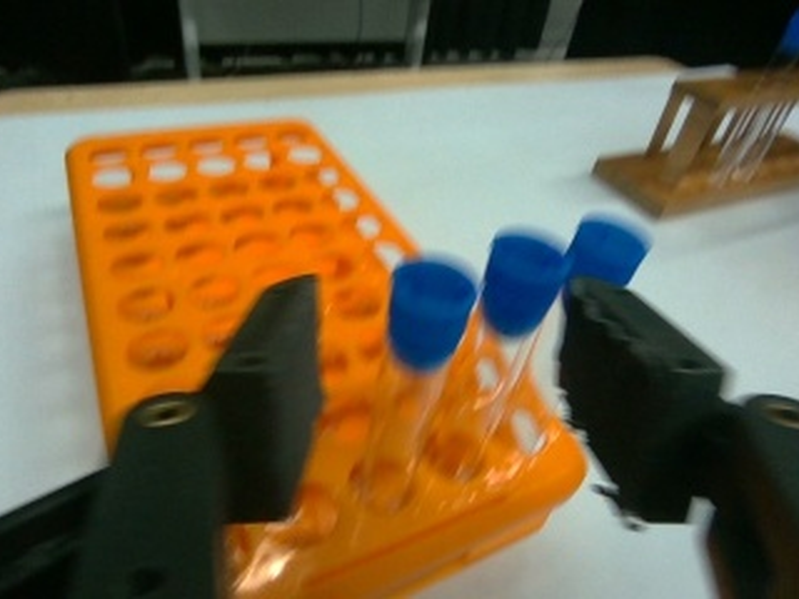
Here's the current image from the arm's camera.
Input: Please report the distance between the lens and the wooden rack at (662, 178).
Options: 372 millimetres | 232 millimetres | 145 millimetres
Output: 372 millimetres
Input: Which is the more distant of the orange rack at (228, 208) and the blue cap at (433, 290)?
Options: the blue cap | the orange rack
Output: the orange rack
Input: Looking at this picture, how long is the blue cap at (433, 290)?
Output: 21 millimetres
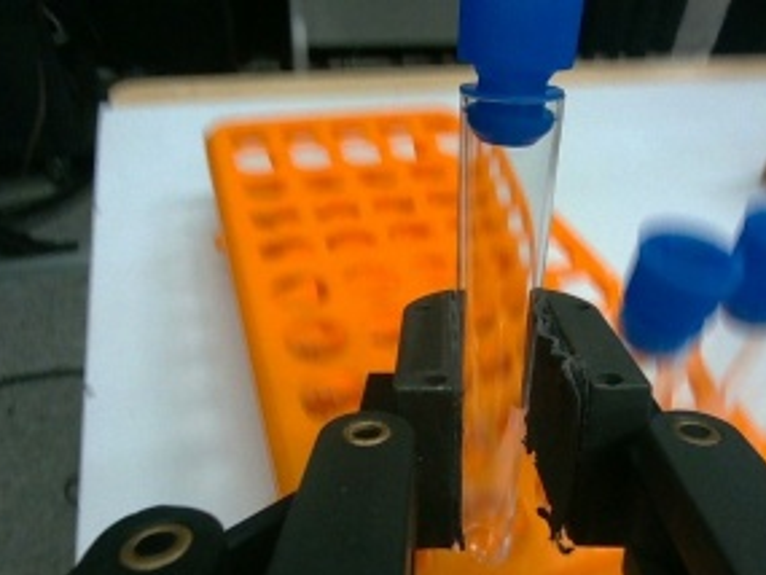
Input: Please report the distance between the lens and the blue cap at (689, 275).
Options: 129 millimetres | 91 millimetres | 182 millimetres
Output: 91 millimetres
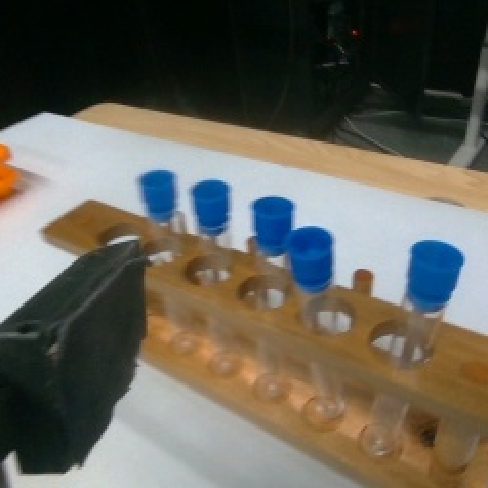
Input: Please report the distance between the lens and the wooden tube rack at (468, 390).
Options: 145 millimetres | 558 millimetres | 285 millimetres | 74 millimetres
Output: 145 millimetres
